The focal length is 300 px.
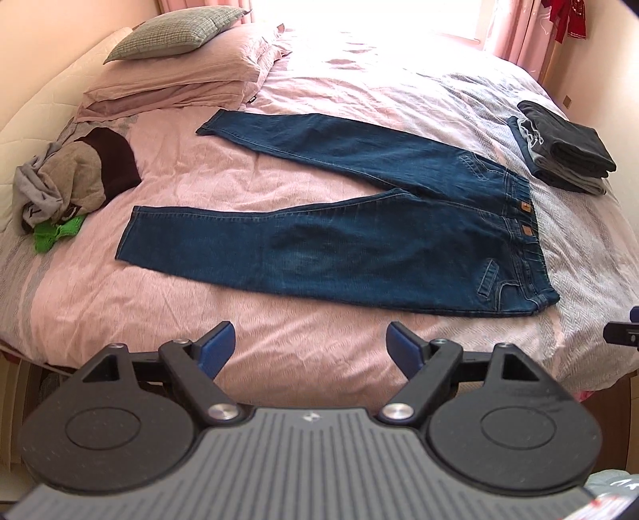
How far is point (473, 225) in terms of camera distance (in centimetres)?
49.4

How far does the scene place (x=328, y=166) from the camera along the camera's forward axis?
61.4 centimetres

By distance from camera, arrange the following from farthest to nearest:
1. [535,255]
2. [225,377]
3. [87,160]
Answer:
[87,160] → [535,255] → [225,377]

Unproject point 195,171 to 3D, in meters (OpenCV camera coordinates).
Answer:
(-0.277, -0.199, 0.656)

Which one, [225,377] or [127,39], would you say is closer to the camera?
[225,377]

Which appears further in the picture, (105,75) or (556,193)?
(105,75)

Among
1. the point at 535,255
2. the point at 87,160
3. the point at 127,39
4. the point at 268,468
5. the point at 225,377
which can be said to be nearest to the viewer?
the point at 268,468

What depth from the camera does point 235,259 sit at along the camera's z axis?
19.16 inches

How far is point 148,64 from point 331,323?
1.00 m

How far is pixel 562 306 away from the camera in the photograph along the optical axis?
16.43 inches

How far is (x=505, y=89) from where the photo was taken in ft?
2.81

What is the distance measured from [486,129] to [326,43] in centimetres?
75.7

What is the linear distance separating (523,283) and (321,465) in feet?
1.82

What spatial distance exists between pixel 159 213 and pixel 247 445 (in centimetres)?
58.7

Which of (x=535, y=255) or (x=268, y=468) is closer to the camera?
(x=268, y=468)

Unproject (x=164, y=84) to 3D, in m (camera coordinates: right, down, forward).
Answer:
(-0.470, -0.544, 0.757)

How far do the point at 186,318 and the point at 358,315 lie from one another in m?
0.27

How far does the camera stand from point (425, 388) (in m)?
0.07

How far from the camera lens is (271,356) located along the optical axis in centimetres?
39.7

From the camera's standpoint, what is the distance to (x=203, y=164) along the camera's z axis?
661 millimetres

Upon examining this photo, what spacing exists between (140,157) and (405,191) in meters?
0.68

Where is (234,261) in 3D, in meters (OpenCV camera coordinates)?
(-0.128, 0.012, 0.485)

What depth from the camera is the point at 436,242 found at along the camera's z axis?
484mm
